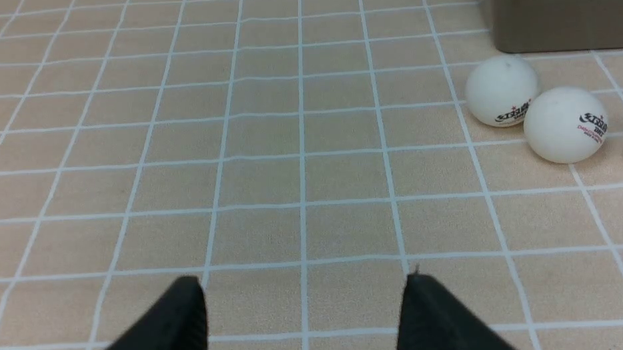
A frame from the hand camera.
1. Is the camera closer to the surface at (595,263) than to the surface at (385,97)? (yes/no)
Yes.
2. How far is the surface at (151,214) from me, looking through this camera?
Its depth is about 32.2 cm.
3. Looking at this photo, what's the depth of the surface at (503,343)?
I'd estimate 9.1 cm.
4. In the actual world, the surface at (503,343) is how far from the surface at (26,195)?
Around 31.3 cm.
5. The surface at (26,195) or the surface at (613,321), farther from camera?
The surface at (26,195) is the farther one.
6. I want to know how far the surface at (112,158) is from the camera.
About 35.7 cm from the camera.
